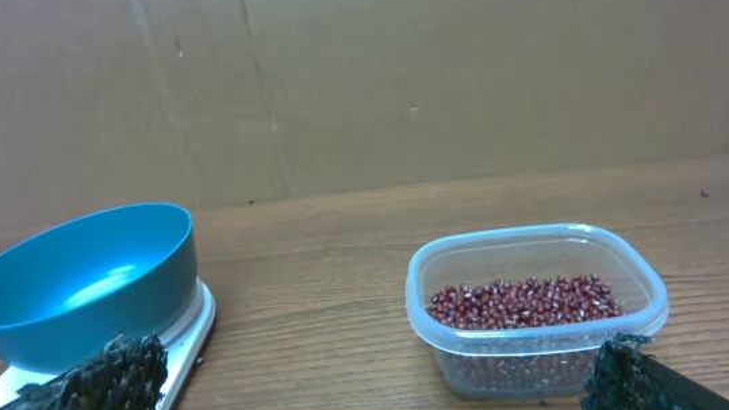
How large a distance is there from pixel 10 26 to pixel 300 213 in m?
0.441

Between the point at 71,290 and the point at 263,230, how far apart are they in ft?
0.716

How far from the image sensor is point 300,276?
464mm

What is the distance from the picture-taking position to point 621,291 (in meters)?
0.300

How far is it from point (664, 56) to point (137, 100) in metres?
0.691

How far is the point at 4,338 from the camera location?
0.284 meters

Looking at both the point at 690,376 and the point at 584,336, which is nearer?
the point at 584,336

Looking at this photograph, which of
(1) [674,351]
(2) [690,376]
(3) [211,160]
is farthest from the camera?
(3) [211,160]

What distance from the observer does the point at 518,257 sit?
0.342 metres

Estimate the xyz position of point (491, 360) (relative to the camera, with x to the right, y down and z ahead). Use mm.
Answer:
(77, 94, 263)

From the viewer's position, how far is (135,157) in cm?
64.7

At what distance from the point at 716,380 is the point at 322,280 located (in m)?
0.326

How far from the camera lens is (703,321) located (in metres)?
0.321

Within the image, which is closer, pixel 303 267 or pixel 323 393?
pixel 323 393

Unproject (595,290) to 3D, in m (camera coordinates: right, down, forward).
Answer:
(0.170, 0.063, 0.315)

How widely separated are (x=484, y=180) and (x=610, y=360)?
536 mm

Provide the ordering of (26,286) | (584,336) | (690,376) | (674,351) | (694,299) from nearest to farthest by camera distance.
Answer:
(584,336)
(690,376)
(674,351)
(694,299)
(26,286)

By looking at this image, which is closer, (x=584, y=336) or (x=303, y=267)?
(x=584, y=336)

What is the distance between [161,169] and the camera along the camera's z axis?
0.653m

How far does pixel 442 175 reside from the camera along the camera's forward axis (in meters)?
0.623

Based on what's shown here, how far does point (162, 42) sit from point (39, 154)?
27.0 centimetres

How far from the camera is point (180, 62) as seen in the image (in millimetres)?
580

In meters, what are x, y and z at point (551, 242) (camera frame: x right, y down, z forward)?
(0.146, 0.030, 0.337)
